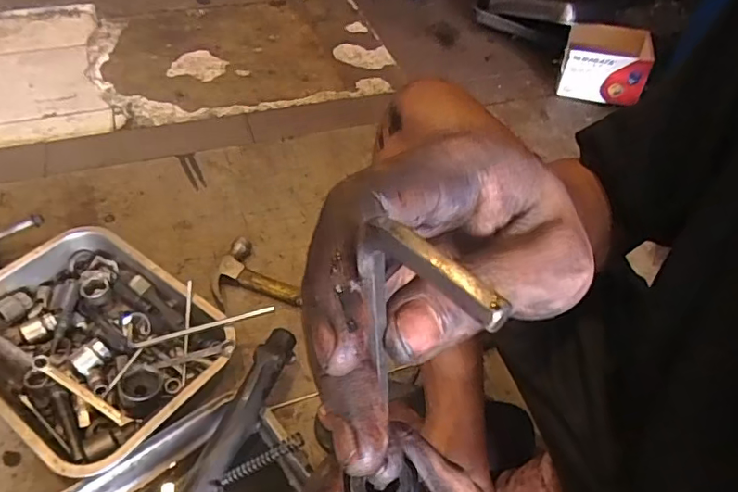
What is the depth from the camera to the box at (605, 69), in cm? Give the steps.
Edge pixels: (561, 64), (653, 64)
Physical size across the line of sight ≈ 21.5 cm
Size in pixels = 653 - 561 = 92 px
Focal length ≈ 530 px
Depth = focal length · physical size / size in pixels = 530 · 21.5 / 92 = 123.9 cm
